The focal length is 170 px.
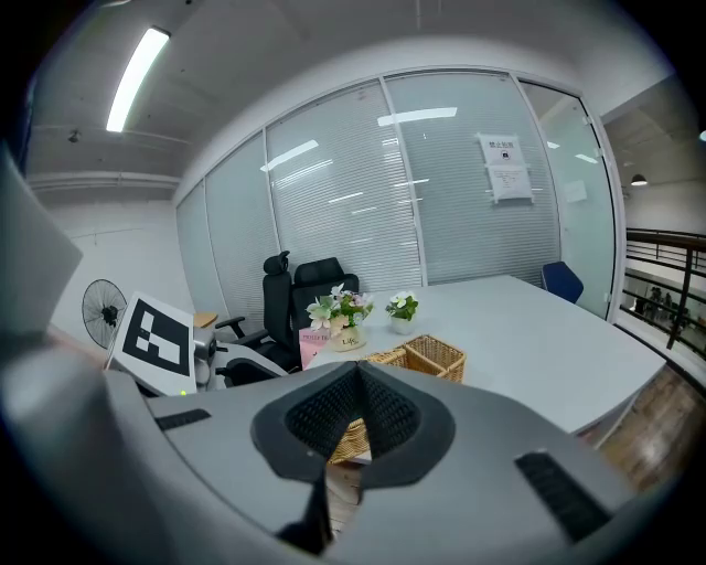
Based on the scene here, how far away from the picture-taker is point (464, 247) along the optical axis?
96.9 cm

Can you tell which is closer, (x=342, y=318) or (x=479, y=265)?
(x=342, y=318)

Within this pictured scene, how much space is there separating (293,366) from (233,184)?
183.9 cm

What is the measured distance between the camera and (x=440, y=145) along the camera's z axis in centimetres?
86.5

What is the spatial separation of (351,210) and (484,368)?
111.5 cm

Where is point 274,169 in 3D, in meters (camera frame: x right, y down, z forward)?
(-0.722, -0.967, 1.202)

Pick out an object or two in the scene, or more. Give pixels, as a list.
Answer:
- box [431,359]

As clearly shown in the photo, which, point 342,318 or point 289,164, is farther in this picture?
point 289,164

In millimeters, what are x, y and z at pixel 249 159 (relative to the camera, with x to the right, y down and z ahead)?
(-1048, -1183, 1246)

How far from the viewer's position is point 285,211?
1251mm

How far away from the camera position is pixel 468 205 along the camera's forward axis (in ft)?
2.98

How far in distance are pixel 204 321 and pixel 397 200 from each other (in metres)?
1.81

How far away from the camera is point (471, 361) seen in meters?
0.34

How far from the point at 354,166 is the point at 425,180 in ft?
1.62

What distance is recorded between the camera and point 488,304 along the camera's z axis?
612 mm

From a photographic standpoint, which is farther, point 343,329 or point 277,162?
point 277,162

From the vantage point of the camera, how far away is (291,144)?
1.11 meters

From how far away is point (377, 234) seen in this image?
3.604ft
